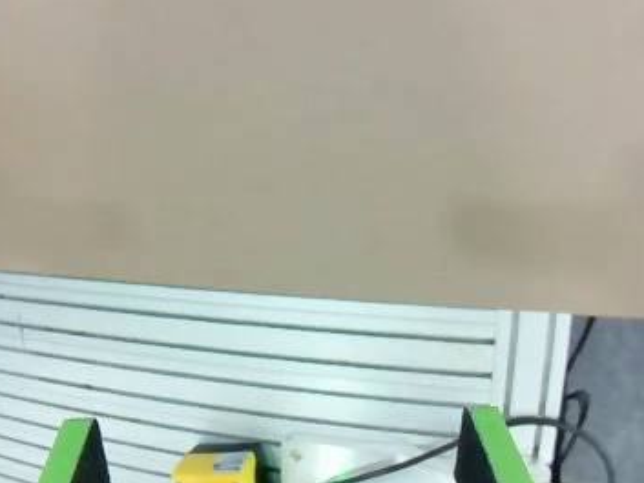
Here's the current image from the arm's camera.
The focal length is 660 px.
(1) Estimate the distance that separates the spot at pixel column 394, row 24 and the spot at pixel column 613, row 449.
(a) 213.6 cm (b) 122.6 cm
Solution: (b)
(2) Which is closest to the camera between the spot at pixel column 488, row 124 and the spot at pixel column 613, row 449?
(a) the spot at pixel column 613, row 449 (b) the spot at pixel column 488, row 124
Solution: (b)
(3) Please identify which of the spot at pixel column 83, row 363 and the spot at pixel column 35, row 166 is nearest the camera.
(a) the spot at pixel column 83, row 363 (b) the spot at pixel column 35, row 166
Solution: (b)
